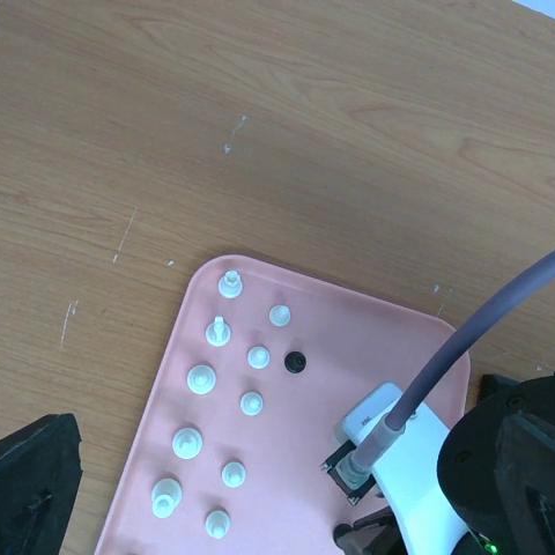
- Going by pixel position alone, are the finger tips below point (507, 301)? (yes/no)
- Yes.
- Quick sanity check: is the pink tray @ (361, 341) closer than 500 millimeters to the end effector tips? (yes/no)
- Yes.
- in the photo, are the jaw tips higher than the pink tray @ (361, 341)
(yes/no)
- No.
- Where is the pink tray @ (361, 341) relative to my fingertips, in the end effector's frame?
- 55 millimeters right, then 116 millimeters down, then 221 millimeters forward.
